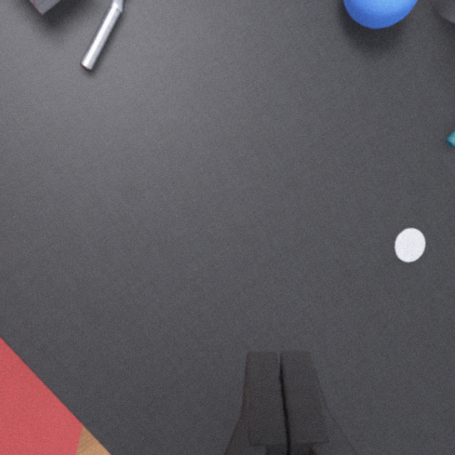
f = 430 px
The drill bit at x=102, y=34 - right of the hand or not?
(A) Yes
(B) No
B
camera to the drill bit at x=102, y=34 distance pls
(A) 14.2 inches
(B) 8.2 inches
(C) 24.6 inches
B
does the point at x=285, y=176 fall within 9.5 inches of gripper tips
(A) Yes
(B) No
A
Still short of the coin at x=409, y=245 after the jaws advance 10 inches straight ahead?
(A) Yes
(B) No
B
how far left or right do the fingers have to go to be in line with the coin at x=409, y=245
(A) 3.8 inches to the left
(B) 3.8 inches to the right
B
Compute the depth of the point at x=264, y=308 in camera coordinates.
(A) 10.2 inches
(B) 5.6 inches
A
